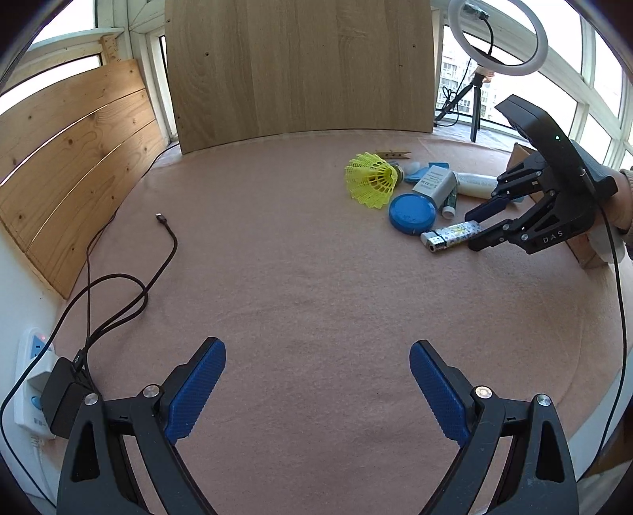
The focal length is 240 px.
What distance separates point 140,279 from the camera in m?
0.206

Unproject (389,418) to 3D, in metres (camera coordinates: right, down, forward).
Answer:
(0.045, 0.093, 0.129)

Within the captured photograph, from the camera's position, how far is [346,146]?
0.371m

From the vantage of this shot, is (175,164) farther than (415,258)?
Yes

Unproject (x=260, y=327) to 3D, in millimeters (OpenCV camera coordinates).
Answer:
(-43, 42, 174)

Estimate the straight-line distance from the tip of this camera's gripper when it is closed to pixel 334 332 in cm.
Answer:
4.2

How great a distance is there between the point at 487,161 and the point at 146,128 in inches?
28.43

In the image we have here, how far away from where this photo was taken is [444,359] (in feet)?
0.492

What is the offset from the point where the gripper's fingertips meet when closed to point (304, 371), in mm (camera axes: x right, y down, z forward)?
(-9, 32, 22)

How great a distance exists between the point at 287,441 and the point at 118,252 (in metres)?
0.293

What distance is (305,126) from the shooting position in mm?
424

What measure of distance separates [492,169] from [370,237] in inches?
13.22

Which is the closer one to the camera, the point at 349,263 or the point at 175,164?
the point at 349,263

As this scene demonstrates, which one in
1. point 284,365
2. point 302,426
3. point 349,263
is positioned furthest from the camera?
point 349,263

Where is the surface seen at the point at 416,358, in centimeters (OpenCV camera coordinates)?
(4.5, 4.0, 10.1)

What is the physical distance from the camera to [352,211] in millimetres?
254

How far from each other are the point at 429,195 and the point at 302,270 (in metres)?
0.159

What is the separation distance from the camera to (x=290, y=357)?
0.159 metres

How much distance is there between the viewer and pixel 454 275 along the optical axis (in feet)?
0.644

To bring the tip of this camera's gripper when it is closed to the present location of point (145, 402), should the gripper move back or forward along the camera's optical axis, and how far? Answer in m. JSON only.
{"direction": "back", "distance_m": 0.075}

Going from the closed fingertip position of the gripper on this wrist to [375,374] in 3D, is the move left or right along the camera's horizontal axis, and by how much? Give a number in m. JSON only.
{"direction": "right", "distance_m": 0.038}

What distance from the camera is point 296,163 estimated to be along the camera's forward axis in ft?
1.090

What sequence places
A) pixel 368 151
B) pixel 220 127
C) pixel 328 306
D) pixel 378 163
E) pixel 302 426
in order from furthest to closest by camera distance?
pixel 220 127
pixel 368 151
pixel 378 163
pixel 328 306
pixel 302 426

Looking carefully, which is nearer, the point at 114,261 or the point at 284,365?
the point at 284,365

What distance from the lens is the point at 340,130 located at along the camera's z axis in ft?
1.421

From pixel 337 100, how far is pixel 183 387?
1.650ft

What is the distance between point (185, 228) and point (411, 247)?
247 millimetres
